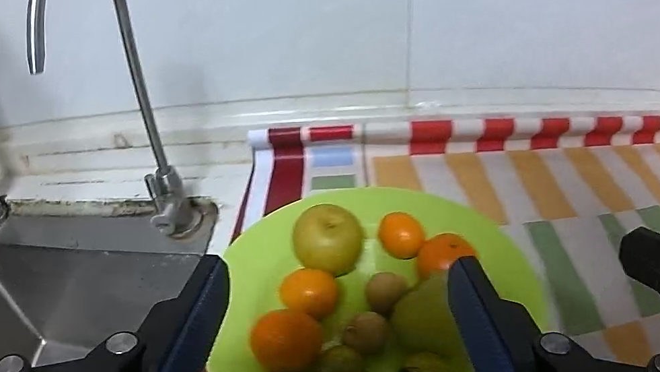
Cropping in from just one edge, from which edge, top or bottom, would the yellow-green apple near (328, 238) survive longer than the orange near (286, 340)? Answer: bottom
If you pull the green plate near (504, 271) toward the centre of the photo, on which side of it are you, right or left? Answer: left
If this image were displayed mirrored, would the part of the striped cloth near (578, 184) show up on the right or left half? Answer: left
